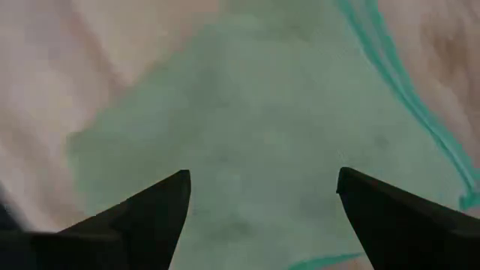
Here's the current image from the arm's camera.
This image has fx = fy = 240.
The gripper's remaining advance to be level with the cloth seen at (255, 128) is 56 mm.
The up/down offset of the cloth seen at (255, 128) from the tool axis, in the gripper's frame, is 4 mm up.
